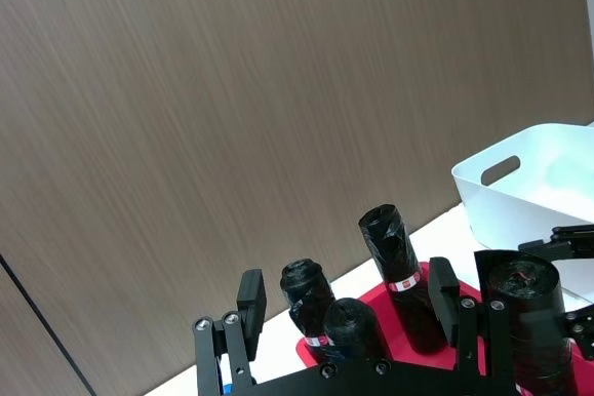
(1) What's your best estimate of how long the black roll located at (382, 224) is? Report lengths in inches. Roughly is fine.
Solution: 6 inches
